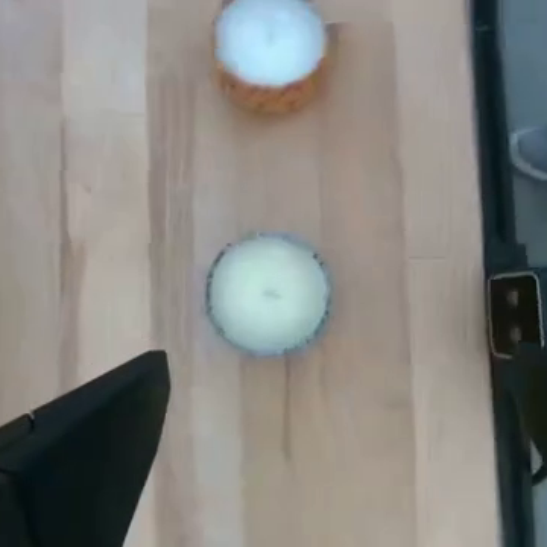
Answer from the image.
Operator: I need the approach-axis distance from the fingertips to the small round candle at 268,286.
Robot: 4.9 inches
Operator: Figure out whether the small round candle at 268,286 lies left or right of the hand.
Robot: Left
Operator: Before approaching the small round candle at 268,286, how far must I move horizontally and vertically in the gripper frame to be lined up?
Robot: 0.9 inches left, 1.1 inches down
